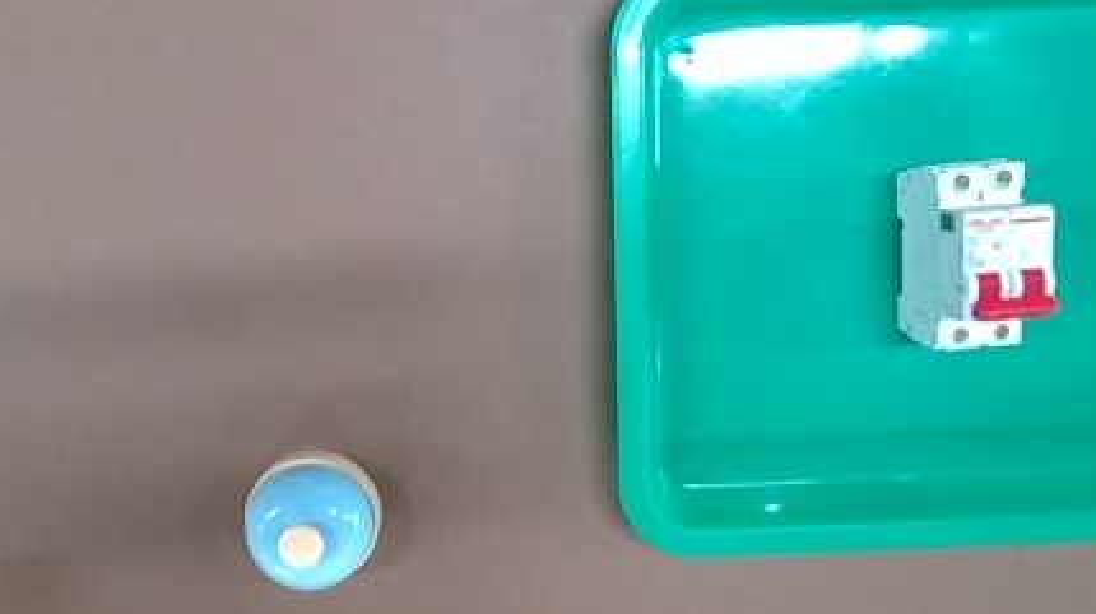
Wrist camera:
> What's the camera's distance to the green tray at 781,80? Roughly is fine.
44 centimeters.
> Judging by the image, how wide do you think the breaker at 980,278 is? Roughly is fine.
6 centimeters.
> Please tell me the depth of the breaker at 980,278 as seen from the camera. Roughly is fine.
39 centimeters.
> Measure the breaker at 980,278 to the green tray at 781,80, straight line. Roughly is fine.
12 centimeters.
